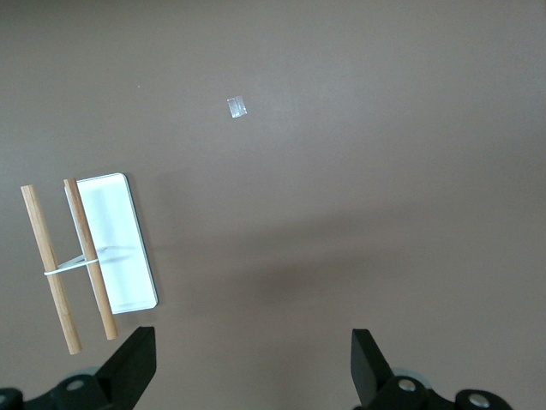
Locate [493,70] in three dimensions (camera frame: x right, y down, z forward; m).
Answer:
(0.335, -0.204, 0.501)

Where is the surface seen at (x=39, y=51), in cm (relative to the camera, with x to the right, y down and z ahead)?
(-37.4, -24.7, 53.5)

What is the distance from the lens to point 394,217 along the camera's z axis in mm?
540

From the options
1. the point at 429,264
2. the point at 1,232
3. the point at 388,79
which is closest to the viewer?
the point at 388,79

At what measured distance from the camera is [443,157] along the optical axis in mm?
522

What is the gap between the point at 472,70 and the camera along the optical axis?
1.648 ft

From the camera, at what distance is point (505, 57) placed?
49.7 centimetres

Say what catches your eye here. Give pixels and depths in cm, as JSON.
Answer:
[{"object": "glossy tray", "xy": [119, 256], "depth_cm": 57.6}]

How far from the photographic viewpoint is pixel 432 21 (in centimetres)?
49.6

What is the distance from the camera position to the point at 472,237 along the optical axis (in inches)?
21.13

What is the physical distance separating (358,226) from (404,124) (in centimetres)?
17.6

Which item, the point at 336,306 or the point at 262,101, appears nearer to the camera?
the point at 262,101

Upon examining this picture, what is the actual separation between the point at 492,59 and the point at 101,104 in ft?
2.02

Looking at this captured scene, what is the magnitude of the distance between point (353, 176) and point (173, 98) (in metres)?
0.32

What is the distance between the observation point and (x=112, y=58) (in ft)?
1.74

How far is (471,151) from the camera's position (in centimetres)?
51.8

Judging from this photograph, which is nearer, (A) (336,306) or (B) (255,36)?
(B) (255,36)

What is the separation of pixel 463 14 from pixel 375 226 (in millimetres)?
343
